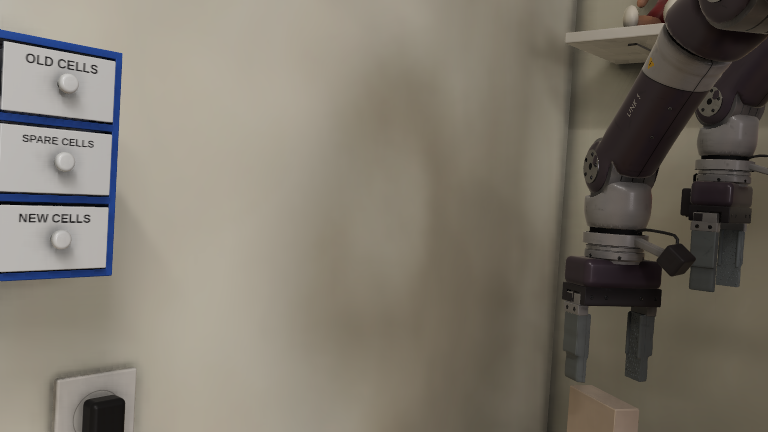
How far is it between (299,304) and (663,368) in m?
0.736

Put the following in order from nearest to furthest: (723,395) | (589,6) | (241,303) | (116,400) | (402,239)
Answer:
(116,400) < (241,303) < (402,239) < (723,395) < (589,6)

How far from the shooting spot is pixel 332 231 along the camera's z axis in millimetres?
970

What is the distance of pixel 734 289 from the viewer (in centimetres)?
123.9

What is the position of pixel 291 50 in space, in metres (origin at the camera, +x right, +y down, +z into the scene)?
(-0.113, -0.202, 0.895)

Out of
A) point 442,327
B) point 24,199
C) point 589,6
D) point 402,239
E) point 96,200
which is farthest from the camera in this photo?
point 589,6

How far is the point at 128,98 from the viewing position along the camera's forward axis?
0.738 meters

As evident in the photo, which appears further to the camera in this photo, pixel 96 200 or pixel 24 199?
pixel 96 200

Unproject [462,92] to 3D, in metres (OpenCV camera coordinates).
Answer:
(0.125, -0.197, 1.168)

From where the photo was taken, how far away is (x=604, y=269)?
0.782 m

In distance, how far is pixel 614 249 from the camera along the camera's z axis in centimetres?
78.3

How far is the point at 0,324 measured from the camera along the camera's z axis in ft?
2.167

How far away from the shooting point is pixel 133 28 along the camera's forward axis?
2.418 ft

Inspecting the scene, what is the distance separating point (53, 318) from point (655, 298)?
0.620 m

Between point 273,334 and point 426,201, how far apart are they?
0.338m

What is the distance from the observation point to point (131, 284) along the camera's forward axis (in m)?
0.755

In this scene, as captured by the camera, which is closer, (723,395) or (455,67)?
(455,67)

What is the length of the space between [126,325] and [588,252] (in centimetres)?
49.7

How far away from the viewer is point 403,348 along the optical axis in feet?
3.612

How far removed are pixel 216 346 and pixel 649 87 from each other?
54.1 centimetres

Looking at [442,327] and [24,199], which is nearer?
[24,199]

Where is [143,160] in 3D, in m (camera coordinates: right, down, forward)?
(-0.248, -0.057, 0.756)

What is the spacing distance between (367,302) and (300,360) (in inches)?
5.45
